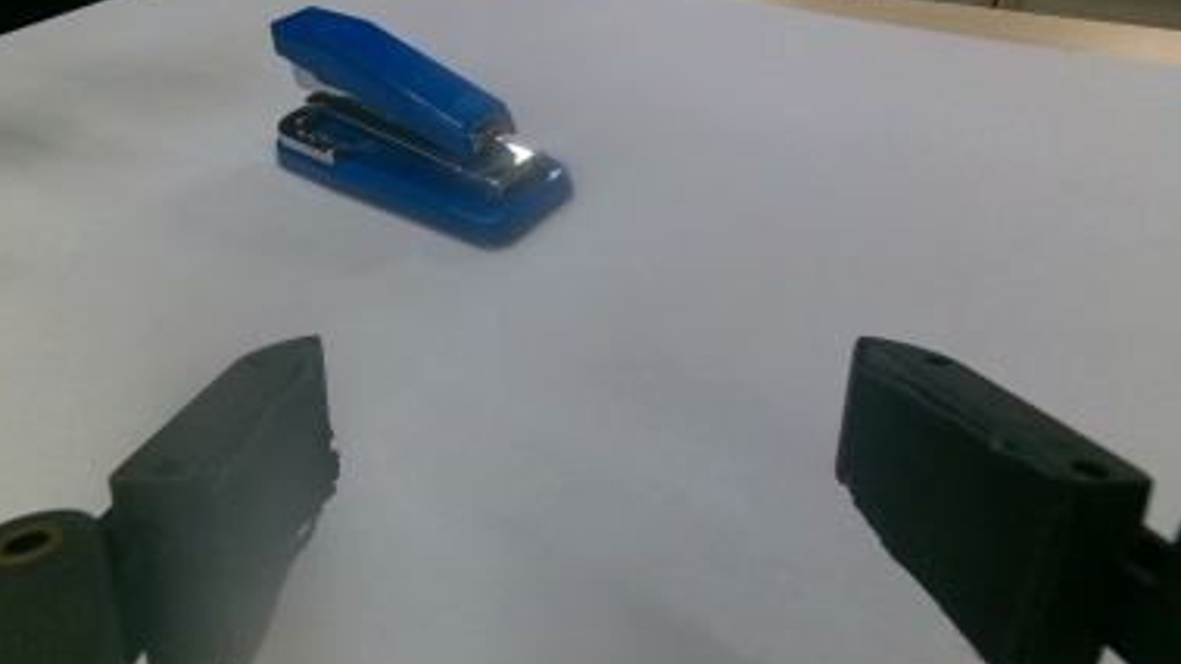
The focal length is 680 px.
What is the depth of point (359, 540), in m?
0.161
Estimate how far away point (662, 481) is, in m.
0.164
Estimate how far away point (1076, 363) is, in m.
0.177
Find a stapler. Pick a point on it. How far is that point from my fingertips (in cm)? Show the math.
Where the fingertips would meet: at (576, 369), depth ~ 11.2 cm
Stapler: at (397, 135), depth ~ 25.6 cm
Ahead = object depth - fingertip depth = 25.6 - 11.2 = 14.4 cm
Right of the fingertips ~ -5.6 cm
Down from the fingertips ~ -8.0 cm
Distance = sqrt(ahead**2 + right**2 + down**2) = sqrt(14.4**2 + (-5.6)**2 + (-8.0)**2) = 17.4 cm
